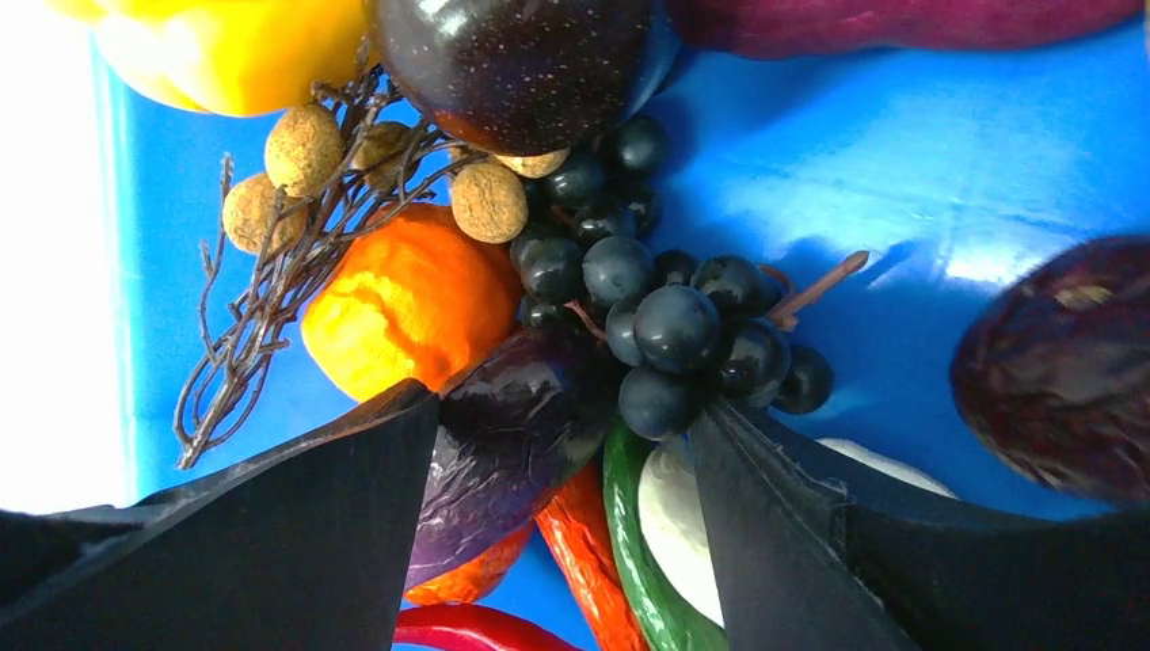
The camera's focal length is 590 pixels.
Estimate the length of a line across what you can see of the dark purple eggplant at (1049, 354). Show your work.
Real size ≈ 4.0 cm
Edges: (1049, 261), (1049, 486)
Apparent size = 486 − 261 = 225 px
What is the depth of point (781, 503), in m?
0.087
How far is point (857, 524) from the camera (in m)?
0.065
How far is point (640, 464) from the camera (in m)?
0.174
